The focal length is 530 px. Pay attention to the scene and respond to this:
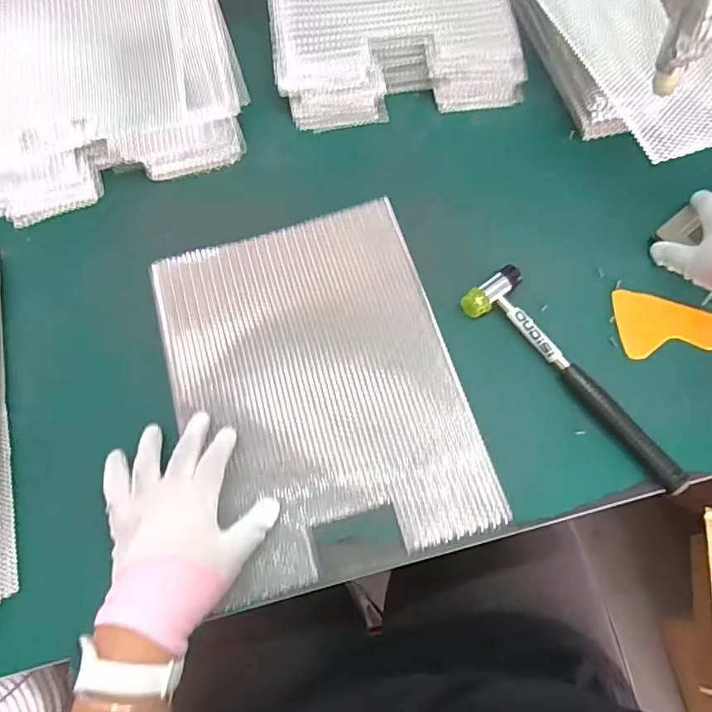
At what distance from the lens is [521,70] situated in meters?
0.582

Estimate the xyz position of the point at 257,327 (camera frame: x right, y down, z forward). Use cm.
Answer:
(-9.5, -2.8, 51.4)

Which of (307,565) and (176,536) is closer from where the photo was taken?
(176,536)

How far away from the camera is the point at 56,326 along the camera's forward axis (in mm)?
526

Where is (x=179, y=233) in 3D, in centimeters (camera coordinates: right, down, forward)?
(-19.8, -13.7, 59.2)

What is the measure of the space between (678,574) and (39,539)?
1.077 meters

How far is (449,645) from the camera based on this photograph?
1.685 feet

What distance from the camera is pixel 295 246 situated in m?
0.536

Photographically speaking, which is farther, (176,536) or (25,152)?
(25,152)

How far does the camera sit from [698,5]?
0.597 feet

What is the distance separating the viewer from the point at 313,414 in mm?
488

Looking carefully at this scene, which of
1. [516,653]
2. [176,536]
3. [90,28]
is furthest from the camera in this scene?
[90,28]

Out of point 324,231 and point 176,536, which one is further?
point 324,231

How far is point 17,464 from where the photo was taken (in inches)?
18.13

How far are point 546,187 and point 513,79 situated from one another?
0.405ft

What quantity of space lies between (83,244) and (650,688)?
126.2 cm

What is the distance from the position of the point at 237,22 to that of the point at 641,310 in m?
0.517

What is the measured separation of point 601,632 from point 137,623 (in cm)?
46.0

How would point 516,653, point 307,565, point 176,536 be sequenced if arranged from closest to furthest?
1. point 176,536
2. point 307,565
3. point 516,653

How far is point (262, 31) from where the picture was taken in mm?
576

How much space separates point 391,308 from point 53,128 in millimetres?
377

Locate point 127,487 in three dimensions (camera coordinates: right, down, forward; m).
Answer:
(-0.182, 0.105, 0.422)

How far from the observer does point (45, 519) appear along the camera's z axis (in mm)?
459
